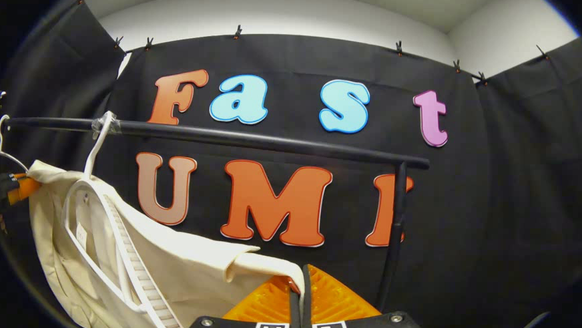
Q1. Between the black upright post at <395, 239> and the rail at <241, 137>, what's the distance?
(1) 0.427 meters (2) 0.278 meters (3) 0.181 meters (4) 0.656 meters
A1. 2

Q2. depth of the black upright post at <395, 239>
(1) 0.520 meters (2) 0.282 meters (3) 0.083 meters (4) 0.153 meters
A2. 2

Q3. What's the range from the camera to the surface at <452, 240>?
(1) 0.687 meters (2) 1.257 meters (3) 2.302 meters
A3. 1

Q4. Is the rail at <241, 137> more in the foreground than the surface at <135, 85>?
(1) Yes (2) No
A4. 1

